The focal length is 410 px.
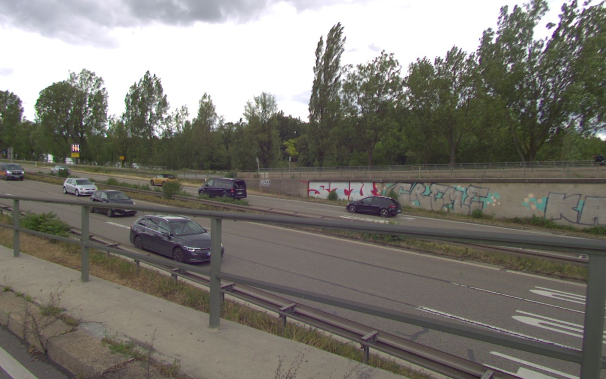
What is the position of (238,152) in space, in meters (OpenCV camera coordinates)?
(-10.80, -5.97, 67.75)

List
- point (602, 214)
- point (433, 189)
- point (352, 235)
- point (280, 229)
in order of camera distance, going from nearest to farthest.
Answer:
point (352, 235)
point (280, 229)
point (602, 214)
point (433, 189)

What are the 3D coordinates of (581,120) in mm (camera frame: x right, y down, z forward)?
(26708, -6501, 41748)

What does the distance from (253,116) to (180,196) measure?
34.0m

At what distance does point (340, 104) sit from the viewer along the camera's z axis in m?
47.7

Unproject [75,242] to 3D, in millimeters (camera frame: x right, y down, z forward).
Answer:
(-8713, 1972, 15324)

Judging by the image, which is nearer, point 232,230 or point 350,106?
point 232,230

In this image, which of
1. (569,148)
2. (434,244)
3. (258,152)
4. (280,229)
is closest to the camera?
(434,244)

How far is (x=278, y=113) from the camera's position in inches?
2492

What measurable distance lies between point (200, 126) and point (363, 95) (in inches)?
1385

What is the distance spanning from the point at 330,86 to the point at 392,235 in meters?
38.4

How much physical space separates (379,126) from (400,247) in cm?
2543

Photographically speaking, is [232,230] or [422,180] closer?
[232,230]

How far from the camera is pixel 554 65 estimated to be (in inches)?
1751

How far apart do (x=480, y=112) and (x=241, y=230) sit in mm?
24739

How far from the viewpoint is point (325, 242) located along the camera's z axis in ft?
67.7

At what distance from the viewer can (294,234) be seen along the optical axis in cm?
2205

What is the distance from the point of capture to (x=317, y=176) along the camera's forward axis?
49.0m

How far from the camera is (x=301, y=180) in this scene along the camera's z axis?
42155 millimetres

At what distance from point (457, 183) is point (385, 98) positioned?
1529cm

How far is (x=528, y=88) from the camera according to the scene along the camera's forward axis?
4009cm

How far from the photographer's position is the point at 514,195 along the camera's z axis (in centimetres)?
3075
